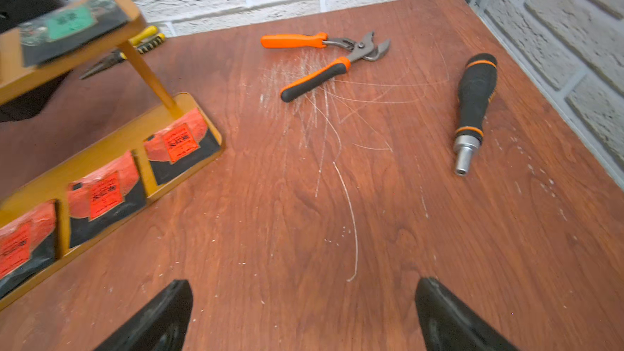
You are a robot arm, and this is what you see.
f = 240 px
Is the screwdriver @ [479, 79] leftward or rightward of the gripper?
Right
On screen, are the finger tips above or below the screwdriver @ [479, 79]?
Below
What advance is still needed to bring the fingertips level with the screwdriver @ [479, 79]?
0.222 m
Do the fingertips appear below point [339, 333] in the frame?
No
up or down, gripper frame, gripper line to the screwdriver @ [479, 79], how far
Up 0.042 m
